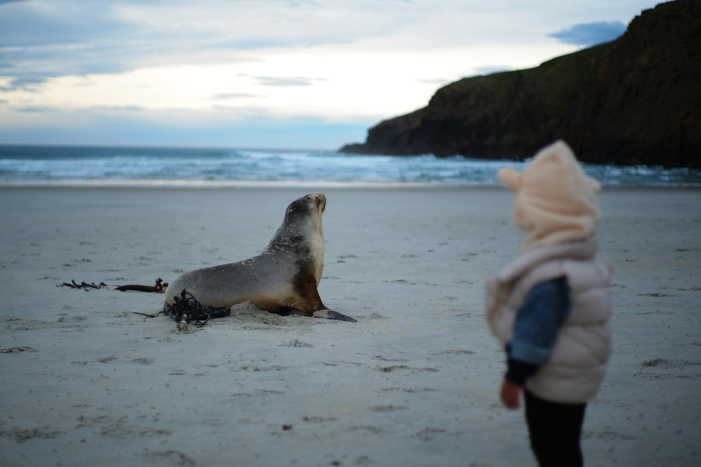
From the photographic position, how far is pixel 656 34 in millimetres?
44406

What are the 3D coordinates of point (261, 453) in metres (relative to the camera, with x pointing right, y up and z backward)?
(-0.40, -1.00, -2.30)

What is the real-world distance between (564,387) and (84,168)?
32.7 meters

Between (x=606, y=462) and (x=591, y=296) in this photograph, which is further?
(x=606, y=462)

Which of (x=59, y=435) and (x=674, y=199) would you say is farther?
(x=674, y=199)

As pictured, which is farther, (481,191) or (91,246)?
(481,191)

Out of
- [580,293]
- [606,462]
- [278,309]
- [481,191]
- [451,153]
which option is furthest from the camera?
[451,153]

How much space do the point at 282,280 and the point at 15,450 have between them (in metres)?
2.42

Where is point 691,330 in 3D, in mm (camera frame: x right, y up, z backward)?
(2763, -784, -4113)

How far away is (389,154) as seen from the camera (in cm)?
7481

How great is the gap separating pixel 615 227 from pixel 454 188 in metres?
11.1

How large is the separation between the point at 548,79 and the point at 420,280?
62047 millimetres

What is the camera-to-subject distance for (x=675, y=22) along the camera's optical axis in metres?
43.1

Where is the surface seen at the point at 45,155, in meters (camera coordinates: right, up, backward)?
(-38.98, 9.94, -65.00)

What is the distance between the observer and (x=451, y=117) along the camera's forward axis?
223ft

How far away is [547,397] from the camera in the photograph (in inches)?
66.9

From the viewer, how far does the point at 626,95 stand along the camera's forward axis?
147 feet

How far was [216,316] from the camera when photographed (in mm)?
4430

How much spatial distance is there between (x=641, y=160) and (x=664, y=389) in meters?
41.5

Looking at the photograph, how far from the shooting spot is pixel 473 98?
68000 mm

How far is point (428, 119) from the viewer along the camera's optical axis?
70.2m

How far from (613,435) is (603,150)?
46.6 metres

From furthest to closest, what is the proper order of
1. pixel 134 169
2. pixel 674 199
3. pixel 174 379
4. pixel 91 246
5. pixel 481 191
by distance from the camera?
pixel 134 169 → pixel 481 191 → pixel 674 199 → pixel 91 246 → pixel 174 379
